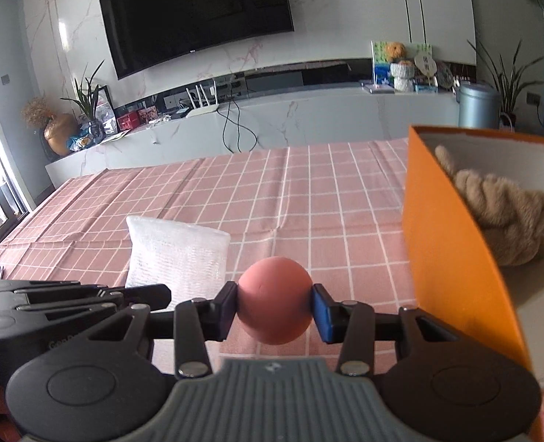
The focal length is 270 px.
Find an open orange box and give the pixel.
x=449, y=234
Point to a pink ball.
x=275, y=300
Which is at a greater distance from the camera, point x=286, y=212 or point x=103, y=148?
It's point x=103, y=148.
